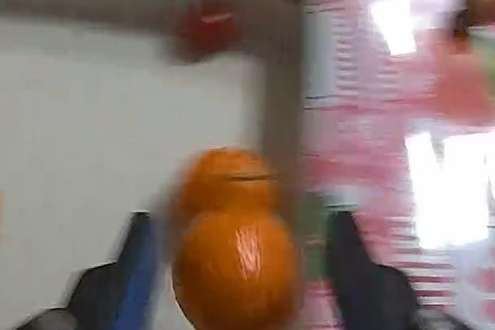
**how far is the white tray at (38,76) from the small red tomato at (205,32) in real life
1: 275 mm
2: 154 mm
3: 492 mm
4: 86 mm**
4: 86 mm

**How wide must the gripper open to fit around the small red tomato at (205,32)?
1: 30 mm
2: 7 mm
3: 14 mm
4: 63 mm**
1: 30 mm

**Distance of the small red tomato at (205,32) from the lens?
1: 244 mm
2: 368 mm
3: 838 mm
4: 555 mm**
1: 244 mm

